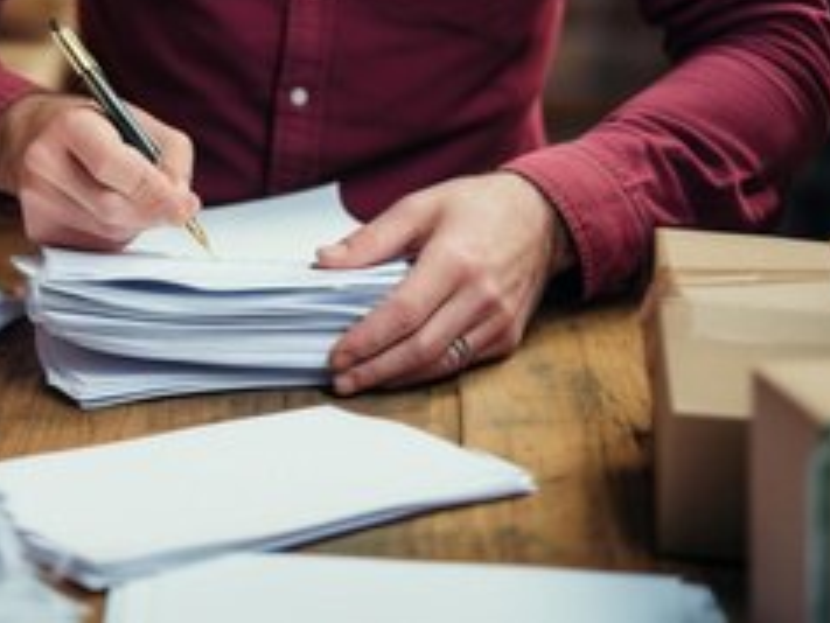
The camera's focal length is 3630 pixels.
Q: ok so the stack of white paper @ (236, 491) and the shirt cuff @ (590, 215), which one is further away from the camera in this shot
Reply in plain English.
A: the shirt cuff
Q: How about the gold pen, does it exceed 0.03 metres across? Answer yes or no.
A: no
